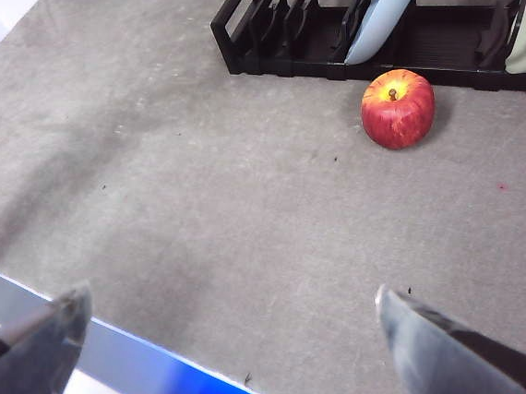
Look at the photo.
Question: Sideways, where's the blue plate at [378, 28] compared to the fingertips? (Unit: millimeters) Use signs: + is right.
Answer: 134

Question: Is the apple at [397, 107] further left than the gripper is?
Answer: No.

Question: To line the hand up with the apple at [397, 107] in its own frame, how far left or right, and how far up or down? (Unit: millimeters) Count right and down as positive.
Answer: 150, -26

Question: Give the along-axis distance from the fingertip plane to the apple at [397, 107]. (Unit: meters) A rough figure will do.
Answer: 0.29

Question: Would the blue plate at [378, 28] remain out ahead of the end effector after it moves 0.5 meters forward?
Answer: No.

